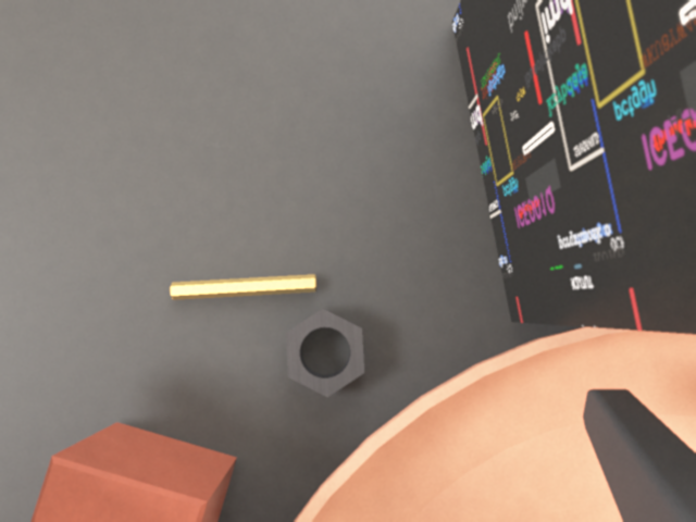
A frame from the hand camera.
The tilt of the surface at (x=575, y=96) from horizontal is 90 deg.
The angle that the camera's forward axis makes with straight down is 4 deg.
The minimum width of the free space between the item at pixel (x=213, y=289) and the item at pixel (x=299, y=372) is 0.4 centimetres.
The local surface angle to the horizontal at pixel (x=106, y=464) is 90 deg.
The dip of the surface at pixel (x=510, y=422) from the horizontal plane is 23 deg.
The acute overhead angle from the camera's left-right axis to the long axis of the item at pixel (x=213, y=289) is 3 deg.
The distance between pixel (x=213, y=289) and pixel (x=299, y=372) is 2.6 centimetres.
